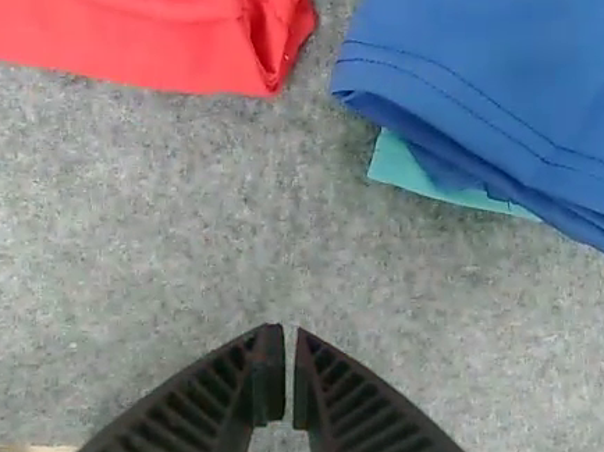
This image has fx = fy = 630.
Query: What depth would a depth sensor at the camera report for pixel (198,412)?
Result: Looking through the camera, pixel (198,412) is about 10.3 cm away.
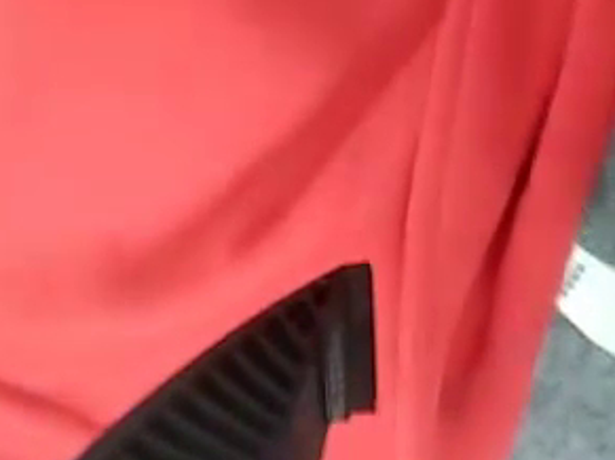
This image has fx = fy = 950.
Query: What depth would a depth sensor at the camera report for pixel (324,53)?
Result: Looking through the camera, pixel (324,53) is about 15.0 cm away.
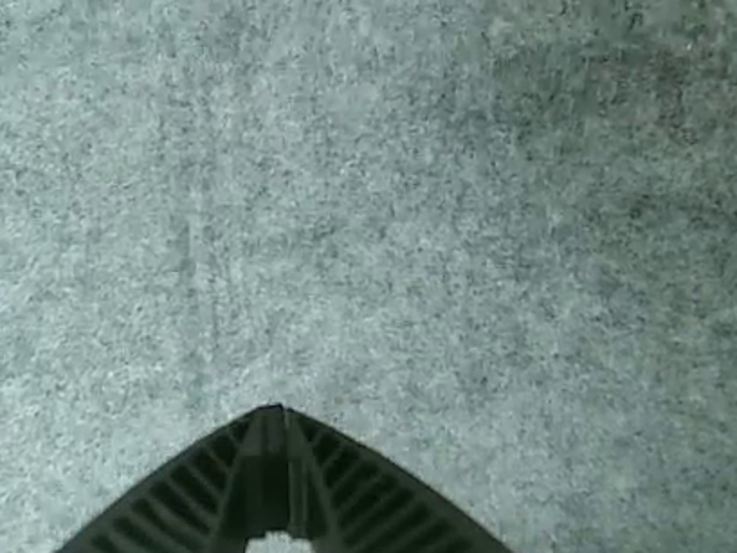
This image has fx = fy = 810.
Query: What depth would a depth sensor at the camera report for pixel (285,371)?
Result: Looking through the camera, pixel (285,371) is about 24.8 cm away.
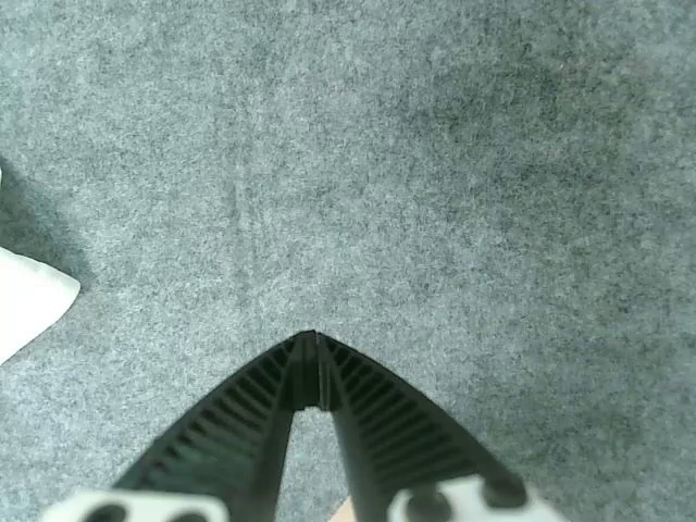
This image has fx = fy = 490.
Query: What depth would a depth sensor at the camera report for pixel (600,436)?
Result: Looking through the camera, pixel (600,436) is about 24.1 cm away.
